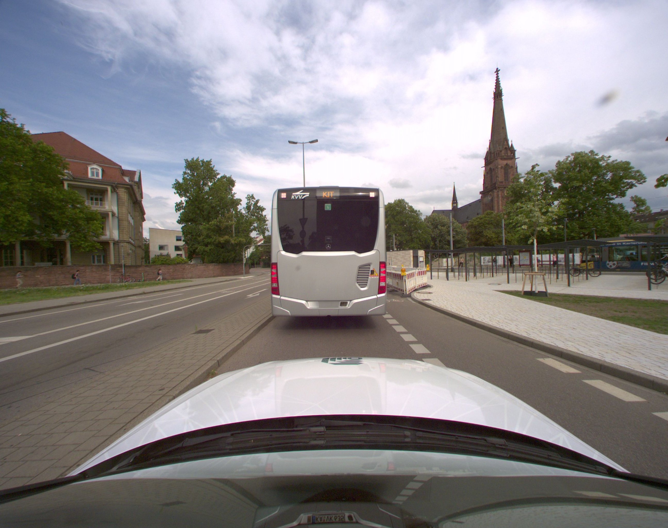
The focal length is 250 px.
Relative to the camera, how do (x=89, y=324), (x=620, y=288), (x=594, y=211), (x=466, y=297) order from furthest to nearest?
(x=594, y=211)
(x=620, y=288)
(x=466, y=297)
(x=89, y=324)

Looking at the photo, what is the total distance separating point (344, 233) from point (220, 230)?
43.9m

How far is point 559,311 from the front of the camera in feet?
23.7

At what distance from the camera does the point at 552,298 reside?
34.2 feet

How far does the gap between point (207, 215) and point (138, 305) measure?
130 ft

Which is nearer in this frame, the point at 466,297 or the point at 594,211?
the point at 466,297

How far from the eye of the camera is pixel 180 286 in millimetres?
24132

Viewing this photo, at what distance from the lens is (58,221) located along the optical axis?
88.3 ft

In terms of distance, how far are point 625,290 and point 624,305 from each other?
3921mm

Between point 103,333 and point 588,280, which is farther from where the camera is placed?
point 588,280

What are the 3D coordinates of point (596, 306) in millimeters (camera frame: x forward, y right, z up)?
(8935, 9227, -1565)

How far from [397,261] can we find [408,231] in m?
48.1

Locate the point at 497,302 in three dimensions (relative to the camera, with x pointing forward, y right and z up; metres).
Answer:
(8.90, 5.64, -1.40)

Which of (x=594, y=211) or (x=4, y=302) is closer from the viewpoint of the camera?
(x=4, y=302)

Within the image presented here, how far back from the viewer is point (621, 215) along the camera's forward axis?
4284 cm

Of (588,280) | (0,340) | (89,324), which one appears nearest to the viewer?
(0,340)

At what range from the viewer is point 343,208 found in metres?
5.27

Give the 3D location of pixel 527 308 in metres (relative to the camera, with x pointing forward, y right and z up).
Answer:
(7.60, 5.73, -1.39)

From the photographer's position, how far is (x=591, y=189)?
145 ft

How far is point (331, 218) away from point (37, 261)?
51764mm

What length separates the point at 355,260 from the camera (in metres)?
5.56

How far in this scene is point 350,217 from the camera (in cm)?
539

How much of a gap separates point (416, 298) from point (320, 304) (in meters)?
5.72
